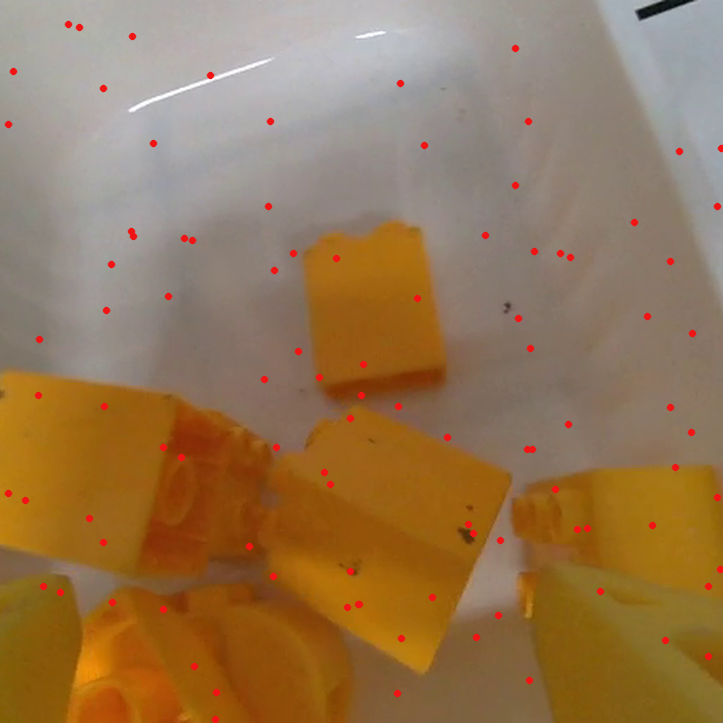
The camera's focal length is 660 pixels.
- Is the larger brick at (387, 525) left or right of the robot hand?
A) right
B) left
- A
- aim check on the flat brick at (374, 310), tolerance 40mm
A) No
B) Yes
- B
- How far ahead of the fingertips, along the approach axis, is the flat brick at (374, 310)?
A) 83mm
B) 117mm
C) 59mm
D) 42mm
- A
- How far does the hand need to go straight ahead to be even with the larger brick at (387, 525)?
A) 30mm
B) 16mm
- A
